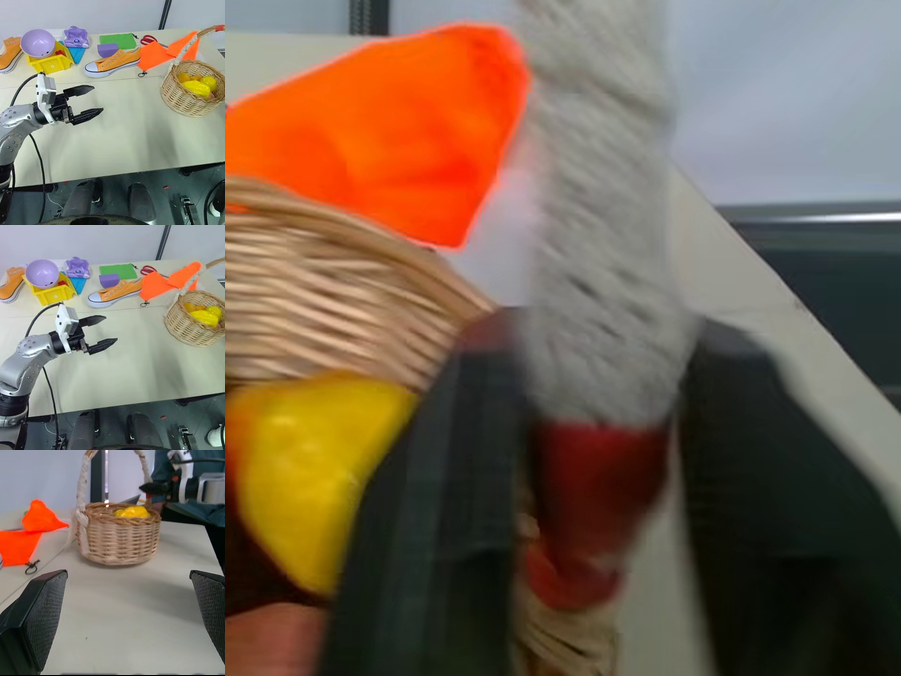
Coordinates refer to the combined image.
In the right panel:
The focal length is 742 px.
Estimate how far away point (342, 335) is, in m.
0.214
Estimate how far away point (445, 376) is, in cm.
7.2
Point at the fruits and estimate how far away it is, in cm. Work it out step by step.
Position in the image: (311, 461)
Edges: (258, 545), (332, 374)
Span in pixels = sqrt((332 - 258)^2 + (545 - 374)^2) = 186 px
Actual span: about 4.4 cm
Depth = focal length * actual span / span in pixels = 742 * 4.4 / 186 = 17.6 cm
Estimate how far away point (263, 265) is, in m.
0.212
